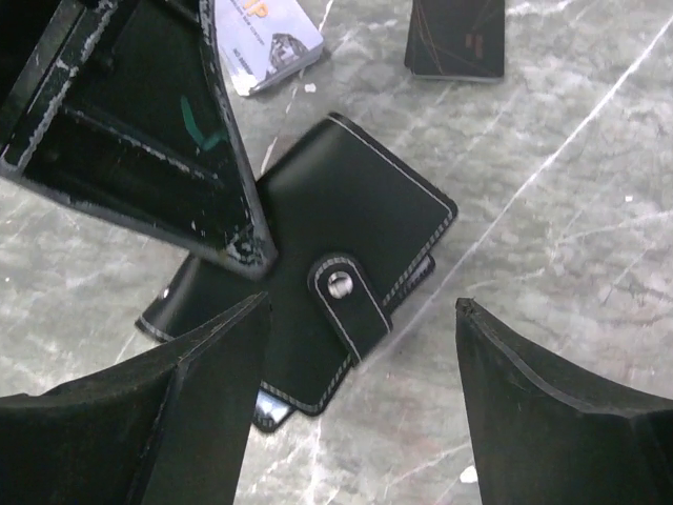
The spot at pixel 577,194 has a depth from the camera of 255 millimeters.
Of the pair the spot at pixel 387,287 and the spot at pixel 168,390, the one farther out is the spot at pixel 387,287.
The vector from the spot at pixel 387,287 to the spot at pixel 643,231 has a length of 174 millimeters.
